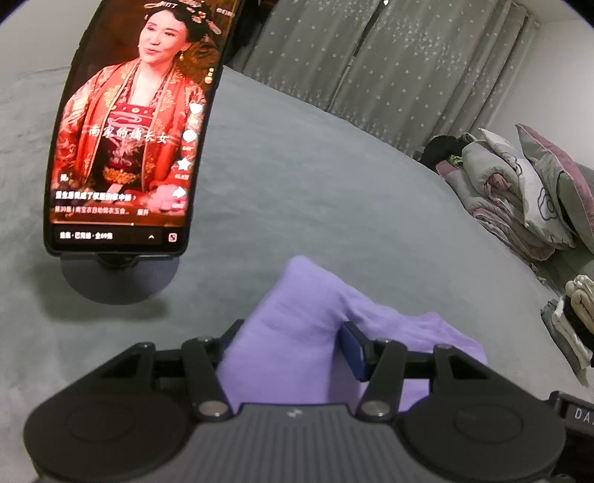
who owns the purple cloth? Can't tell from the photo.
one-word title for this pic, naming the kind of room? Bedroom
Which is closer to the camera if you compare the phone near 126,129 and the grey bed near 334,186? Closer: the phone
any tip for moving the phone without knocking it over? Grip its side edges gently, keep off the screen.
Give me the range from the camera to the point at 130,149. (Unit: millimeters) 103 mm.
